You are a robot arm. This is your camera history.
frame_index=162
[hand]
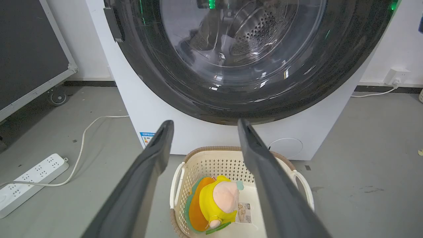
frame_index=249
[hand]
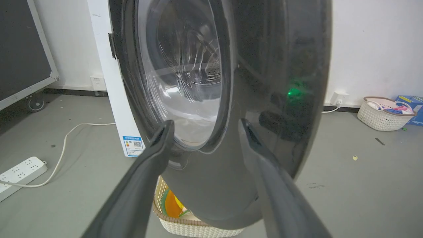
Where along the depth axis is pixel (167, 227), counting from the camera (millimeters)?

427mm

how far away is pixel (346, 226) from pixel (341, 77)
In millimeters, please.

922mm

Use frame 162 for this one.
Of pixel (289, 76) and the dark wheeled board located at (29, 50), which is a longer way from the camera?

the dark wheeled board located at (29, 50)

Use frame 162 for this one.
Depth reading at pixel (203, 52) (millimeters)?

389mm

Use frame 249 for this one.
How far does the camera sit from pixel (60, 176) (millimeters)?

603mm

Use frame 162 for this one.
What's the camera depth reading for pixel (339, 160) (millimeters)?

587mm

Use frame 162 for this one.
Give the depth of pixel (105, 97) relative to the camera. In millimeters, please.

995mm

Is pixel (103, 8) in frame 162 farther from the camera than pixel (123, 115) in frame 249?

no

